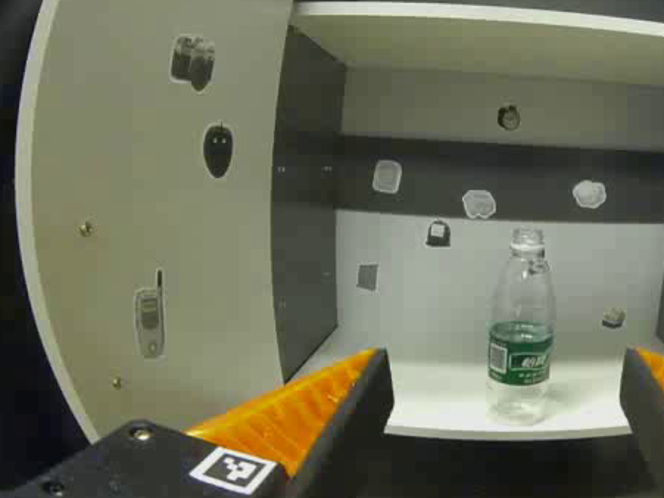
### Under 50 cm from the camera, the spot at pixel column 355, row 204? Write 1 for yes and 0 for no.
0

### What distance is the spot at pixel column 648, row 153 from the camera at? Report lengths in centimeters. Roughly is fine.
52

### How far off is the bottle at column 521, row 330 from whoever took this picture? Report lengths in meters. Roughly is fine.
0.39

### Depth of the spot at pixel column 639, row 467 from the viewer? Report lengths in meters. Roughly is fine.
0.49

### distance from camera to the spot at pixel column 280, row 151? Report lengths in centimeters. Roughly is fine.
44

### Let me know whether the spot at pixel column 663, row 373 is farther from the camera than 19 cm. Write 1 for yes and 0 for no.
0

